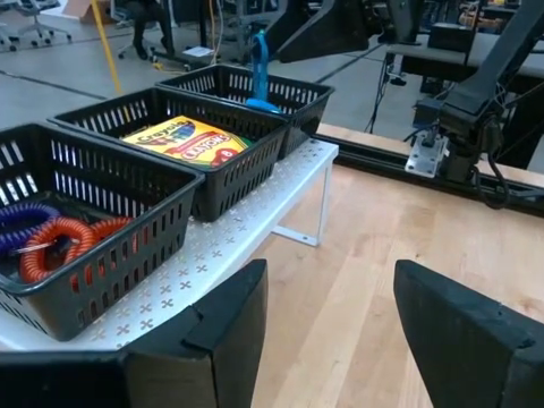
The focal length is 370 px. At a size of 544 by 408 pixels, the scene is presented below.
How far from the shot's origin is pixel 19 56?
13.873ft

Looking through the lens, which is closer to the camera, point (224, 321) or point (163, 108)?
point (224, 321)

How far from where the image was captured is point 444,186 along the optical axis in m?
0.587

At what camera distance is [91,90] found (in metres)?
3.418

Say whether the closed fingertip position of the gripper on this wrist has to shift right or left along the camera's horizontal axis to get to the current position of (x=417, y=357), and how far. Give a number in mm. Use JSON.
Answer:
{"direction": "right", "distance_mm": 18}

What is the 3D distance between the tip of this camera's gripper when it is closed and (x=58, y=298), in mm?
119

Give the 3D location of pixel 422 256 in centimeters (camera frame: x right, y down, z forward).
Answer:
(19.2, 6.7, 45.4)

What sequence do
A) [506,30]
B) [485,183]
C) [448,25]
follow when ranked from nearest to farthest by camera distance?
[506,30] < [485,183] < [448,25]

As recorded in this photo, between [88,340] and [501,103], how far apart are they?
596mm

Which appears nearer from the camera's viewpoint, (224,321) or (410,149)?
(224,321)

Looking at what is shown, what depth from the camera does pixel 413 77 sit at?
1081 mm

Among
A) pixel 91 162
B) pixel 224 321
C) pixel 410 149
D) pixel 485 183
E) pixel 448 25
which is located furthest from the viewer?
pixel 448 25

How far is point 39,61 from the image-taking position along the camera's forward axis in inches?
161.45

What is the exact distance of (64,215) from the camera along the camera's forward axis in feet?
0.878

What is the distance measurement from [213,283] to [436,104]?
20.98 inches

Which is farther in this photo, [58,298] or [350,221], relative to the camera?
[350,221]

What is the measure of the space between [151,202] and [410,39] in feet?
0.792

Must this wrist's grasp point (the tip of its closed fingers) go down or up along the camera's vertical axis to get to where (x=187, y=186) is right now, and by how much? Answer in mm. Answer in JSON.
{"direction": "up", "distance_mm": 30}

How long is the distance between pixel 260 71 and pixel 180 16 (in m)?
4.847

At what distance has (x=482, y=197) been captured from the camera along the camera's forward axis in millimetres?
563

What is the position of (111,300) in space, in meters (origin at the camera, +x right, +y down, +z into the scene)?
(-0.083, 0.050, 0.196)

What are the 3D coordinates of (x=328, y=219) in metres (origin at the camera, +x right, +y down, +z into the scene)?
(0.081, 0.022, 0.517)

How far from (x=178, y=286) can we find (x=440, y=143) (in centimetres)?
63.6

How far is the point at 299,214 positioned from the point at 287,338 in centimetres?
20.8

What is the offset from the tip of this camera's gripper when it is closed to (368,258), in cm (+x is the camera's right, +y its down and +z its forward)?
(10.3, 4.8, 34.1)

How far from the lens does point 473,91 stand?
1.742 ft

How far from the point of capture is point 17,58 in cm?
413.9
